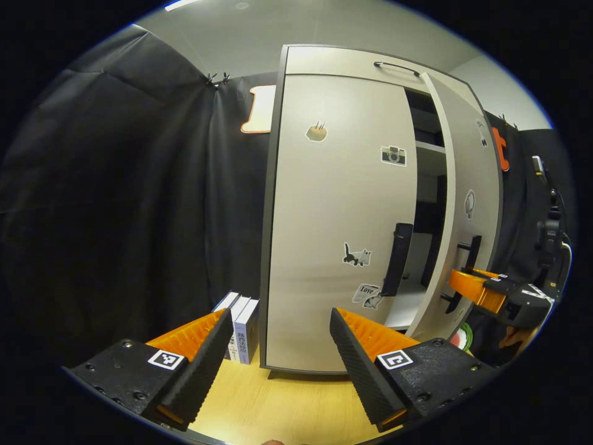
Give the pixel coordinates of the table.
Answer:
(282, 408)

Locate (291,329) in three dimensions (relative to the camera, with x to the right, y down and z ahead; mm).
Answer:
(-7, 254, 357)

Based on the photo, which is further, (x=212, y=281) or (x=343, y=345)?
(x=212, y=281)

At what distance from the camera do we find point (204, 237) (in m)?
0.774

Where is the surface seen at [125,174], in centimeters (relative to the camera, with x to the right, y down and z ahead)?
(-44.2, -14.7, 35.8)

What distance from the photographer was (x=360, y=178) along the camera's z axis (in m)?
0.307

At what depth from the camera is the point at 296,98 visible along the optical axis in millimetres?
304

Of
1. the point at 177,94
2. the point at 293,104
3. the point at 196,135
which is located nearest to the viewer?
the point at 293,104

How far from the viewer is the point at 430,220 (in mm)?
569

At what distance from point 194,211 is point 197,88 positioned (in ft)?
2.065

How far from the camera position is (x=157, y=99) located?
395mm

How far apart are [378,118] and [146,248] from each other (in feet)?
2.242

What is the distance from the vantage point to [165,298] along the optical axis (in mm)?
526

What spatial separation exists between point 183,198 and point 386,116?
690 mm

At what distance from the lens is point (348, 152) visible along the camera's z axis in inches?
12.02

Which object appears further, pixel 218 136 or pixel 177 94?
pixel 218 136

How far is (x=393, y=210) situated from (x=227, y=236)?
651mm

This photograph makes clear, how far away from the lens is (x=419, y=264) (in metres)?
0.587
